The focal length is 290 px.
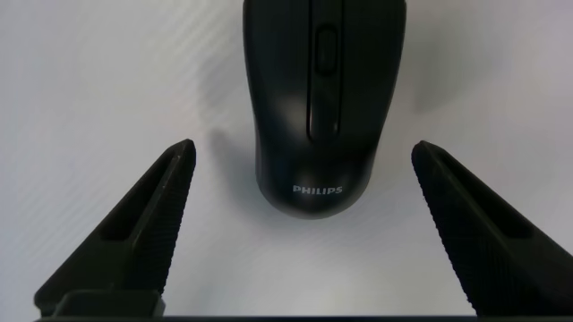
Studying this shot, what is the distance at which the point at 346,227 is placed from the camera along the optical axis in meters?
0.173

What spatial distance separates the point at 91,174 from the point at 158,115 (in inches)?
2.21

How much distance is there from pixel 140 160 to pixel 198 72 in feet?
0.195

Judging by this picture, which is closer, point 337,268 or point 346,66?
point 346,66

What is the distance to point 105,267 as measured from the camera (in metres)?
0.067

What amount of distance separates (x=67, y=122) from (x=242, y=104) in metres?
0.090

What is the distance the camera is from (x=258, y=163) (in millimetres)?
131

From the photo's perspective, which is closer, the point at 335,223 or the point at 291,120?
the point at 291,120

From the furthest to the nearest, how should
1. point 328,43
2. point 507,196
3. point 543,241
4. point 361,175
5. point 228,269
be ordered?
point 228,269 > point 507,196 > point 361,175 > point 328,43 > point 543,241

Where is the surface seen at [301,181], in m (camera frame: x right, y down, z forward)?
(0.008, 0.009, 0.116)

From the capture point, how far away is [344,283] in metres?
0.195

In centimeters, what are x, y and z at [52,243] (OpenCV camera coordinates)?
(-14.6, 5.4, 18.2)

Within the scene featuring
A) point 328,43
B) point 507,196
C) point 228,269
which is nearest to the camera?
point 328,43

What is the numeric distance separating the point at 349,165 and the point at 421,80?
0.187 feet

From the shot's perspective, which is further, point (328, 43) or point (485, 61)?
point (485, 61)

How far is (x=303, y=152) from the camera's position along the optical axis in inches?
4.40

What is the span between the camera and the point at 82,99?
5.48 inches

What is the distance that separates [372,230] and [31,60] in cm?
19.5

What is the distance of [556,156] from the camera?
0.149 metres

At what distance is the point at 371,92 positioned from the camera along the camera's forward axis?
105 millimetres

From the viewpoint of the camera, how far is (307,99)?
10.4cm

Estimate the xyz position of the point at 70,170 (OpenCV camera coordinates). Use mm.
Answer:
(-116, 6, 158)

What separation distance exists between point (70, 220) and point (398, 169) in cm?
19.4
